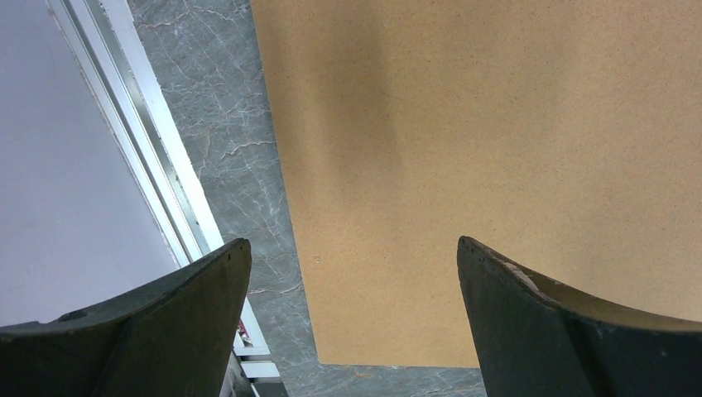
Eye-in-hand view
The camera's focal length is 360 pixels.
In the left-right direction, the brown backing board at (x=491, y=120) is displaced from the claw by 7.1 cm to the right.
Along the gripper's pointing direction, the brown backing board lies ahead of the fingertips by 6.6 cm.
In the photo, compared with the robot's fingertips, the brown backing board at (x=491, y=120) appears higher.
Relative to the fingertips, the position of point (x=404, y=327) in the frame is lower.
